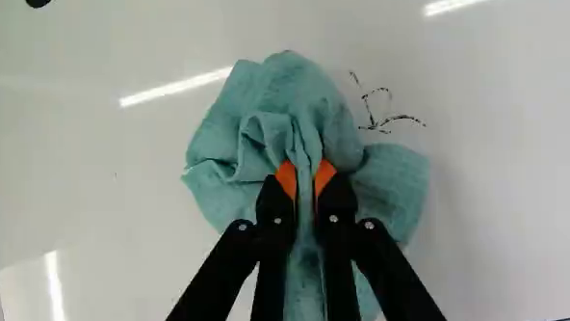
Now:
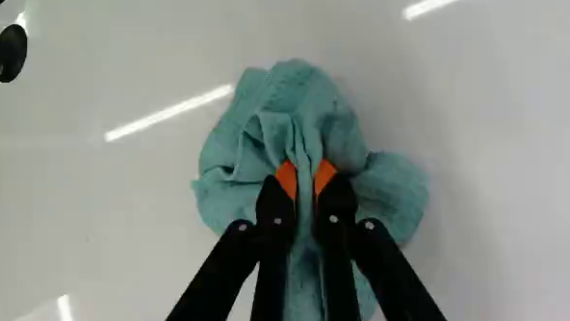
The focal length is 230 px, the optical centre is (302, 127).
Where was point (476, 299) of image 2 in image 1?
[535, 257]
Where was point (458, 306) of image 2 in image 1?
[516, 263]
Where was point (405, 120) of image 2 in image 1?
[482, 68]
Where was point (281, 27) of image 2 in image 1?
out of view
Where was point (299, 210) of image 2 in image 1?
moved
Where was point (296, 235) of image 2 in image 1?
moved
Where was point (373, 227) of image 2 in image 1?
on the gripper
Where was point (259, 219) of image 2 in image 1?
on the gripper
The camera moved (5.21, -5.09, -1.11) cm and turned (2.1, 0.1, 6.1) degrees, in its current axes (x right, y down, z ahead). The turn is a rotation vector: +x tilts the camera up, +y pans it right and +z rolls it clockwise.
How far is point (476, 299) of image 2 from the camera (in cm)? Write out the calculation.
Same point in image 1: (535, 257)
Lens distortion: too large to triangulate
Estimated depth ≈ 18.2 cm
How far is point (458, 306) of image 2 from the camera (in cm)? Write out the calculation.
Same point in image 1: (516, 263)
Lens distortion: too large to triangulate
Estimated depth ≈ 18.4 cm
